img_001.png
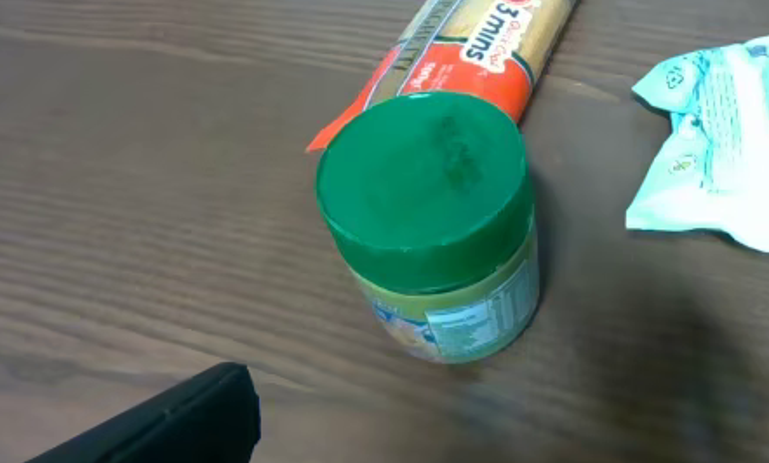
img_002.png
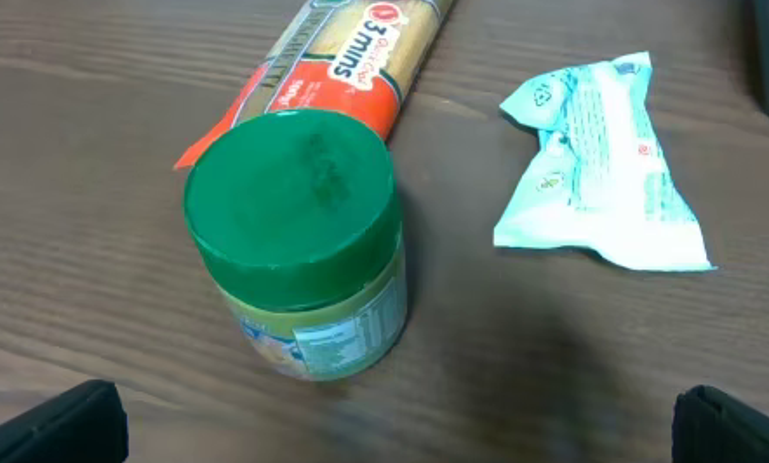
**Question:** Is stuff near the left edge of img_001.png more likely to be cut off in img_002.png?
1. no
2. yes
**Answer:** 2

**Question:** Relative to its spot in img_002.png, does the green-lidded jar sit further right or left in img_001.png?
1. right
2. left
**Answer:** 1

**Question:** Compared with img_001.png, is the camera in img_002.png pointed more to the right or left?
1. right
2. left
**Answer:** 1

